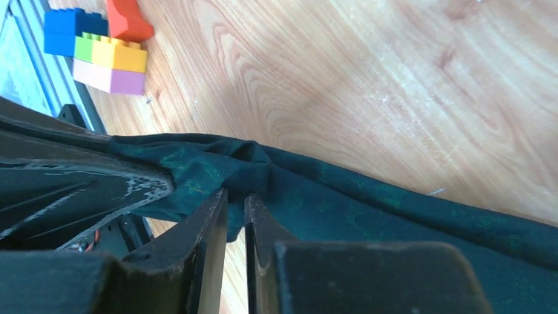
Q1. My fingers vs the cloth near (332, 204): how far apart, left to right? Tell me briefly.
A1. Best guess: 5.1cm to the right.

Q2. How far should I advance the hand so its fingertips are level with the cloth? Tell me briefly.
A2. Around 0.7cm forward.

